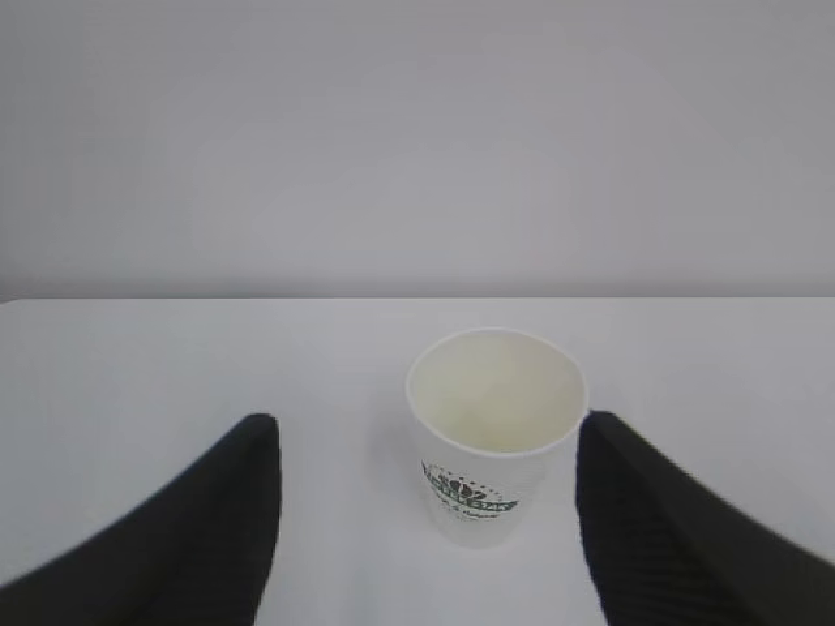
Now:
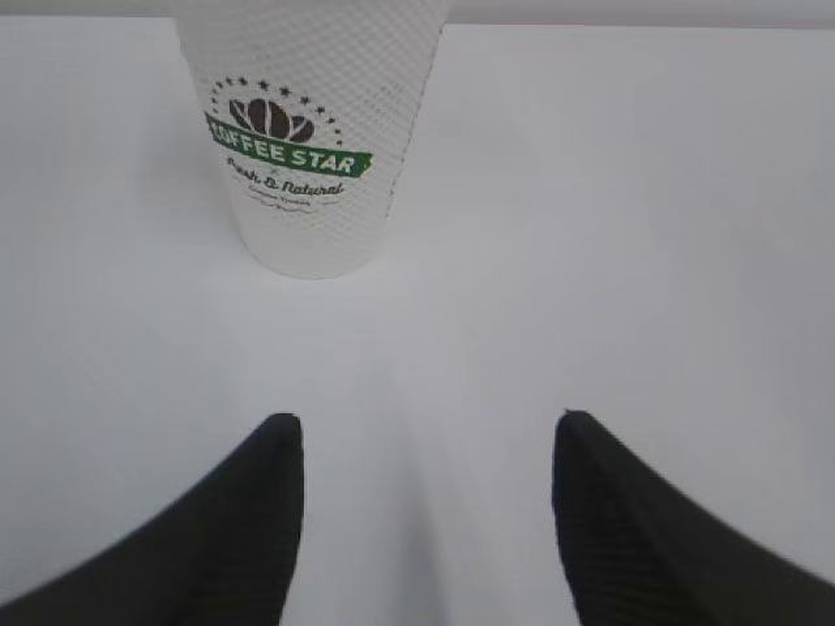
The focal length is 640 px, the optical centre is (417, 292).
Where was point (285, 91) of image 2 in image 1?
[472, 483]
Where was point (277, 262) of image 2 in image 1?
[451, 536]
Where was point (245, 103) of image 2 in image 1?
[449, 479]
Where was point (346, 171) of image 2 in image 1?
[502, 509]
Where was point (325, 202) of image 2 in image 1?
[487, 520]
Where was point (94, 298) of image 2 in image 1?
[343, 550]
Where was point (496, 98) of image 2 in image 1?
[615, 380]
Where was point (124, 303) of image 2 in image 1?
[360, 556]
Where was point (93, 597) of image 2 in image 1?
on the gripper
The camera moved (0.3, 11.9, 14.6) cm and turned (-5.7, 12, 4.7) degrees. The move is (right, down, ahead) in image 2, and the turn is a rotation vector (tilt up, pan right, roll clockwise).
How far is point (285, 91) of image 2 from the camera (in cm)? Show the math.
Match in image 1: (472, 483)
Lens distortion: small
With the camera's turn undone = (472, 483) rotated by (5.7, -12, -4.7) degrees = (350, 416)
Parallax in y = 416 − 91 = 325 px
Pixels from centre = 416 − 292 = 124 px
Depth = (focal length × move down − pixels from centre × move ahead) ÷ parallax = (640 × 11.9 − 124 × 14.6) ÷ 325 = (7616 − 1810.4) ÷ 325 = 5805.6 ÷ 325 = 17.9 cm
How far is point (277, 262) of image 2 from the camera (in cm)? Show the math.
Match in image 1: (451, 536)
Lens distortion: small
With the camera's turn undone = (451, 536) rotated by (5.7, -12, -4.7) degrees = (334, 469)
Parallax in y = 469 − 262 = 207 px
Pixels from centre = 469 − 292 = 177 px
Depth = (focal length × move down − pixels from centre × move ahead) ÷ parallax = (640 × 11.9 − 177 × 14.6) ÷ 207 = (7616 − 2584.2) ÷ 207 = 5031.8 ÷ 207 = 24.3 cm
